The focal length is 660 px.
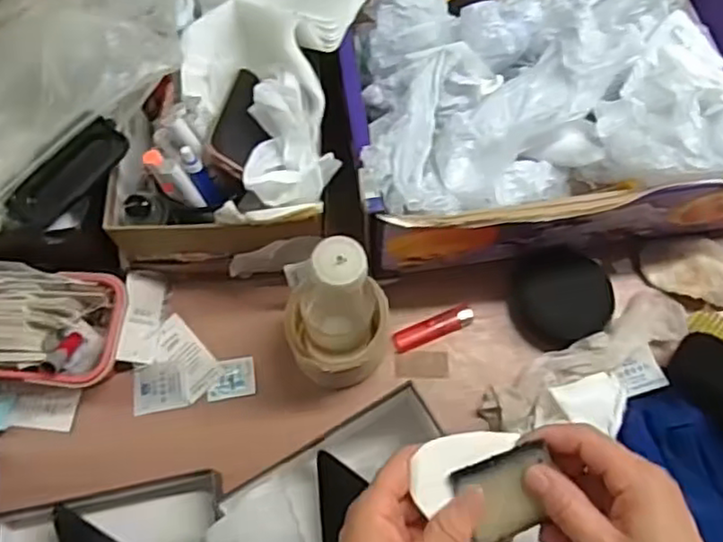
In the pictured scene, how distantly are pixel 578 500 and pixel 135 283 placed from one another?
43.1 centimetres

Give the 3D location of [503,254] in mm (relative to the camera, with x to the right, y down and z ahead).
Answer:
(136, -17, 634)

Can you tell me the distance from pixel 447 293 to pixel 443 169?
14.7 cm

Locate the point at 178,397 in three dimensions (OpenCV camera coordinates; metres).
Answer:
(-0.169, 0.114, 0.625)

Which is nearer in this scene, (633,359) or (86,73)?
(86,73)

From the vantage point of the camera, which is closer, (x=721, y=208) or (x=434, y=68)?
(x=434, y=68)

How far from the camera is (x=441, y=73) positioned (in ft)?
1.80

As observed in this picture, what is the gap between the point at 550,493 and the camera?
38.6 cm

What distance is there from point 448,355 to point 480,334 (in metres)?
0.04

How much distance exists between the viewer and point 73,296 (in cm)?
59.4

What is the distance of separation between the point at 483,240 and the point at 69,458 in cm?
41.4

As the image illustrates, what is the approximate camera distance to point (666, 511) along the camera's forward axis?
361 millimetres

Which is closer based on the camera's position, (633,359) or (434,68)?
(434,68)

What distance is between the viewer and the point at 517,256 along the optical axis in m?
0.64

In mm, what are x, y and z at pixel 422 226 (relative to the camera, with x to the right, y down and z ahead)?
(49, -37, 529)

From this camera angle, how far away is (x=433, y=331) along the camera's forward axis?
0.64 m

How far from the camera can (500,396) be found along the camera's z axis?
603 millimetres

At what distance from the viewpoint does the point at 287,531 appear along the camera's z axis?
0.51 m

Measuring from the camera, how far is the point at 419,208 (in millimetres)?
536

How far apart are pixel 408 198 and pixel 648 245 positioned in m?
0.28

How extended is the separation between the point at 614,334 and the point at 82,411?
19.46 inches
